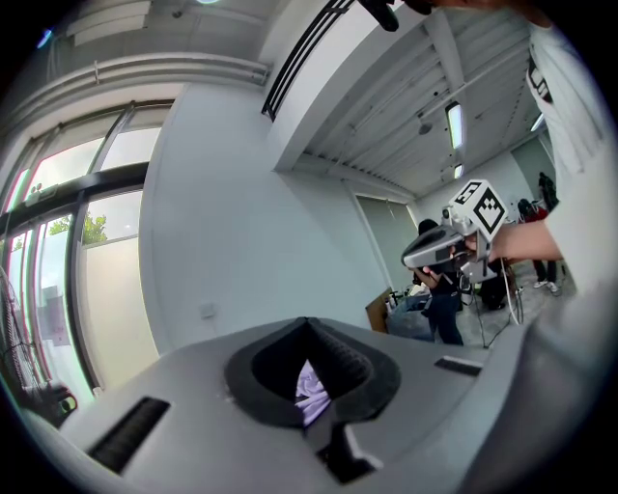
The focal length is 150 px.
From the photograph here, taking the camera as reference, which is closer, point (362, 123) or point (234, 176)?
point (234, 176)

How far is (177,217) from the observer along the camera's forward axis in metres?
0.76

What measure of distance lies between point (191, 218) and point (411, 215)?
525.3 cm

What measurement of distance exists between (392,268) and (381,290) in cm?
70.8

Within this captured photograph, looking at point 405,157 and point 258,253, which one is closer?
point 258,253

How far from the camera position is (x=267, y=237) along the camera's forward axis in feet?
3.56

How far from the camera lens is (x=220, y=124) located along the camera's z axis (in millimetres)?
1158

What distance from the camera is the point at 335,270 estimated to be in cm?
134.8

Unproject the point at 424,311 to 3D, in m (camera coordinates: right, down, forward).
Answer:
(1.093, 0.611, 1.103)

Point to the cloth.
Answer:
(310,383)

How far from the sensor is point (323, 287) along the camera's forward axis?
1207mm

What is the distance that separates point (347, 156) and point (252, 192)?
4.911 ft

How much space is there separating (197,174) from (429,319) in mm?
2367

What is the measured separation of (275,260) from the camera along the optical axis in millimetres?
1058

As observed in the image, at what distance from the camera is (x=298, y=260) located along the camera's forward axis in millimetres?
1169

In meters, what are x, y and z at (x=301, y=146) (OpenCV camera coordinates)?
(-0.067, -0.923, 1.173)

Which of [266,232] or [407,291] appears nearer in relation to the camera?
[266,232]

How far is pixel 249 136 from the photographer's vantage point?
4.341 ft
